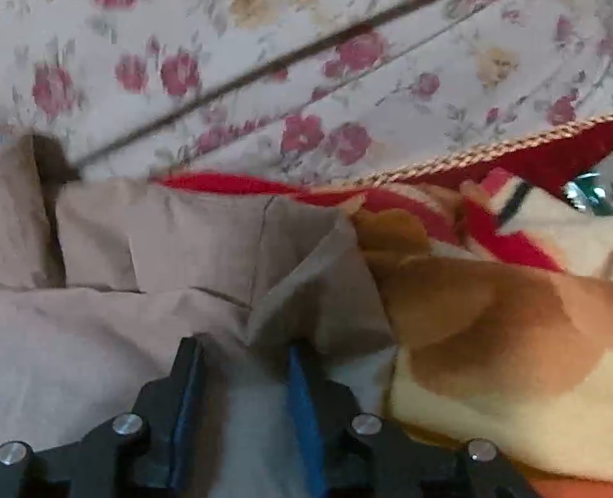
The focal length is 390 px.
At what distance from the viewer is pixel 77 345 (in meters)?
0.108

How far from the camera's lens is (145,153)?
0.568 feet

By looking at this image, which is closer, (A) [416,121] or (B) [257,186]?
(B) [257,186]

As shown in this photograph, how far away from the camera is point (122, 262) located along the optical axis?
13.9cm

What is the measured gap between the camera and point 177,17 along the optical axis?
14.8 centimetres

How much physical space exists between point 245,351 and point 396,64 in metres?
0.150

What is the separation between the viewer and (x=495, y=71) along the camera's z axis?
18.1cm

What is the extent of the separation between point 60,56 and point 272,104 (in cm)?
11.0

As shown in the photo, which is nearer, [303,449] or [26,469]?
[26,469]

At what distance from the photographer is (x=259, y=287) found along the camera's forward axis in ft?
0.397

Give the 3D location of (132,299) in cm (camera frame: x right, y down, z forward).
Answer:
(-6.2, 1.8, 12.7)

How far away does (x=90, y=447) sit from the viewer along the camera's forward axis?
62 millimetres

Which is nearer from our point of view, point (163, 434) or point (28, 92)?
point (163, 434)

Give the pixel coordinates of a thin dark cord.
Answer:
(320, 44)

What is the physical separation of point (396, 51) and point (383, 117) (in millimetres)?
35

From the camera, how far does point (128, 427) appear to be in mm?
70

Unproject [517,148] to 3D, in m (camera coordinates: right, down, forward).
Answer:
(0.122, -0.056, 0.191)
